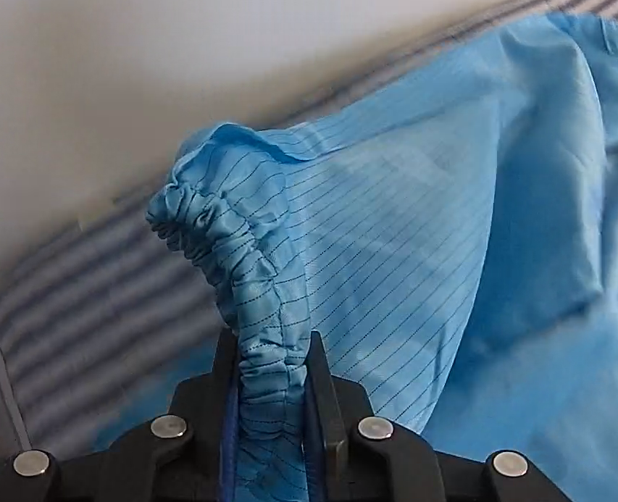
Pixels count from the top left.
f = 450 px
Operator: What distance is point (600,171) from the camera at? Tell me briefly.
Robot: 216mm, roughly.
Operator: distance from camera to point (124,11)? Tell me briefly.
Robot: Roughly 232mm.
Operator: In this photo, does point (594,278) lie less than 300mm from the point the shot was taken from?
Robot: Yes.
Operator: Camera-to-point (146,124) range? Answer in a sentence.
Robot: Point (146,124) sits about 296mm away.
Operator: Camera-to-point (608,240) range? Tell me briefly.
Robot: 206mm from the camera.
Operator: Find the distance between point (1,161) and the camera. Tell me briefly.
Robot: Close to 243mm.
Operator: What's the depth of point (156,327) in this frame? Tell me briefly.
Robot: About 239mm from the camera.
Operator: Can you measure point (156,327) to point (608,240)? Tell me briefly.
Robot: Roughly 259mm.
